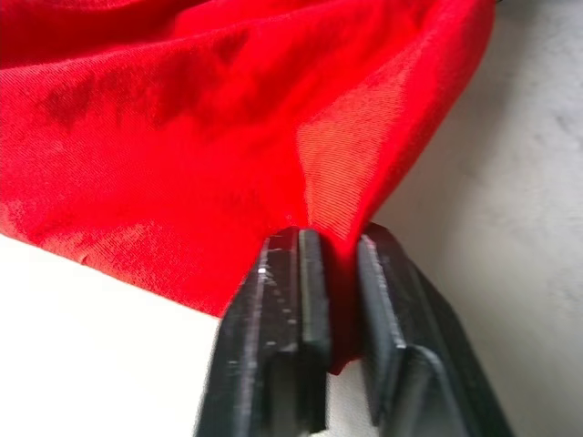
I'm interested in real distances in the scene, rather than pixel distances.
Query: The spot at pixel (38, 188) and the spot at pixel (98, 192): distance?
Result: 0.8 inches
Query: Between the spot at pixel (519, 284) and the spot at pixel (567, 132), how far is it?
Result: 2.5 inches
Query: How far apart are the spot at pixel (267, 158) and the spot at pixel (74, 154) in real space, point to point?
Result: 2.5 inches
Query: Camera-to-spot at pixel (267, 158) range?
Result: 4.8 inches
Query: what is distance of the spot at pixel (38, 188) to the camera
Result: 4.4 inches
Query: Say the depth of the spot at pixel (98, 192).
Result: 4.4 inches
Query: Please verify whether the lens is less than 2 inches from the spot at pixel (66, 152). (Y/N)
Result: N
